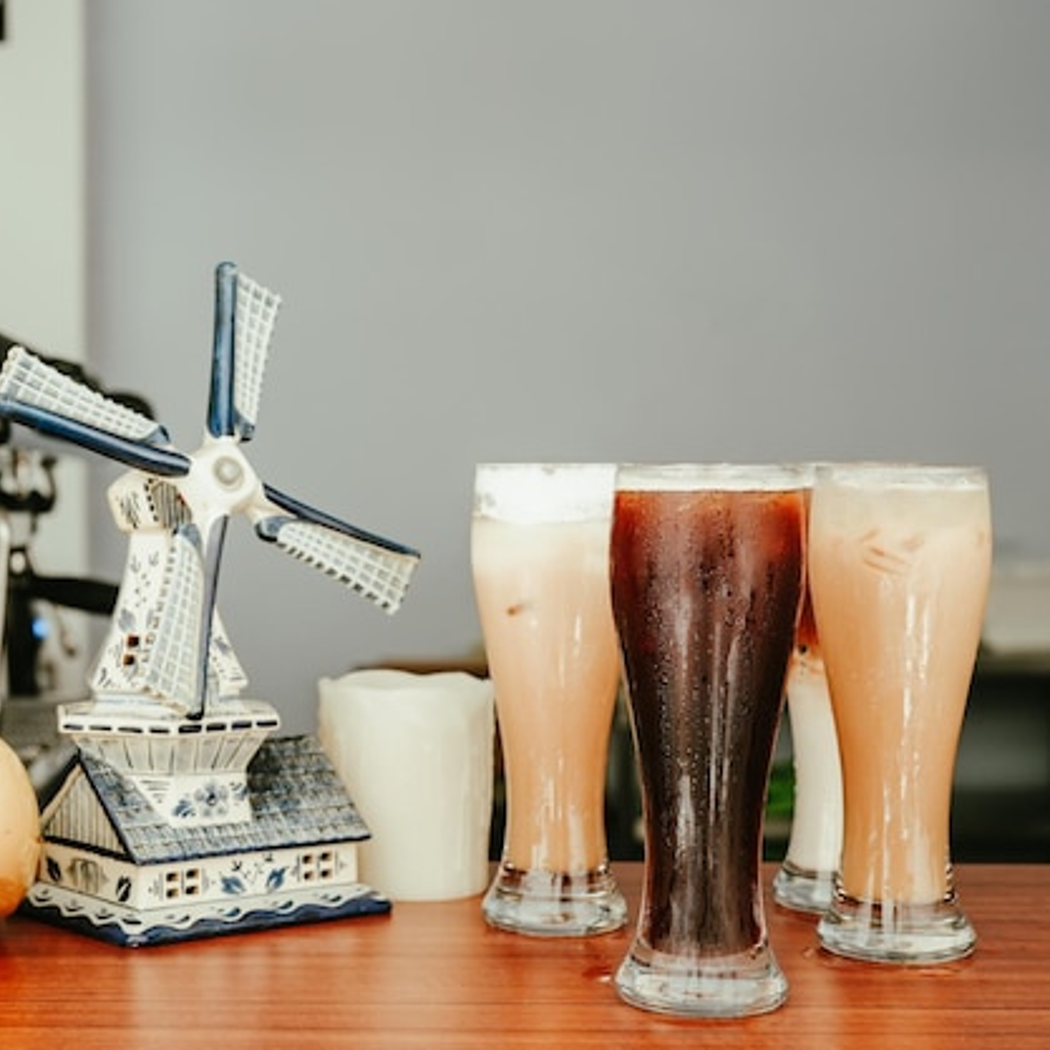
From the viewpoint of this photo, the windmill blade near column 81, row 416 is 115 centimeters away.
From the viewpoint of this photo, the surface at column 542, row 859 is 115 centimeters away.
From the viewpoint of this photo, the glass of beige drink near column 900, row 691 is 108 centimeters away.
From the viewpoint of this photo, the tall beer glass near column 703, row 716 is 102 centimeters away.
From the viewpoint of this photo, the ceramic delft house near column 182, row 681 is 114 centimeters away.
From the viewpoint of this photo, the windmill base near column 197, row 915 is 111 centimeters away.
